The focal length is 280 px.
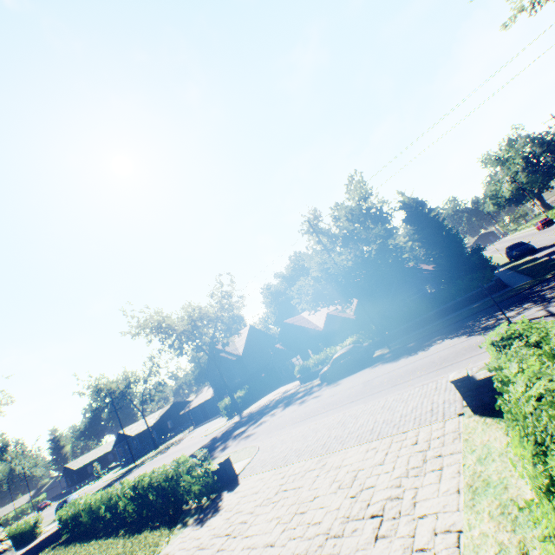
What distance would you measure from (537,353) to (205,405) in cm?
5611

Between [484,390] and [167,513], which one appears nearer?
[484,390]

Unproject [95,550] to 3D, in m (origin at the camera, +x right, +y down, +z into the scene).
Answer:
(-8.78, 13.18, 13.41)

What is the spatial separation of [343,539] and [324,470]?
3.23 m

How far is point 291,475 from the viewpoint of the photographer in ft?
31.2

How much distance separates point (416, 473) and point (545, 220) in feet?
201

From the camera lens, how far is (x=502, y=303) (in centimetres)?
1616

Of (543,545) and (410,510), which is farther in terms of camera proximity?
(410,510)

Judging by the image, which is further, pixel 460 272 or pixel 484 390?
pixel 460 272

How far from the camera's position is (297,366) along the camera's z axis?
29.3 metres

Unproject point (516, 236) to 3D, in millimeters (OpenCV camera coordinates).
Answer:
(65700, -11328, 76312)

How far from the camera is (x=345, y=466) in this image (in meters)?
8.09

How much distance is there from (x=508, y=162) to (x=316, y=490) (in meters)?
91.7

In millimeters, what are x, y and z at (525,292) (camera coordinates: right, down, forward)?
(13870, 847, 15492)

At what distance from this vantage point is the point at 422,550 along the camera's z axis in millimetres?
4352

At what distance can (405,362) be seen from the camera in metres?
15.2

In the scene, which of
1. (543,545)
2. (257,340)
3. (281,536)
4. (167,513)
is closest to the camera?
(543,545)

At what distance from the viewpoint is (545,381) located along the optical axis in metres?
3.56

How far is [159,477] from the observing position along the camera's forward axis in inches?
512

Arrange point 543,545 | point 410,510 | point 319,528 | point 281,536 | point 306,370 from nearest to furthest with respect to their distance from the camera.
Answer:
point 543,545
point 410,510
point 319,528
point 281,536
point 306,370

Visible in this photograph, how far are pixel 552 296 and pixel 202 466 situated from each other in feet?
57.4

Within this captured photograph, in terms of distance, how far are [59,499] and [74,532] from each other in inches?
2952

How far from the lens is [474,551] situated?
3.91 m
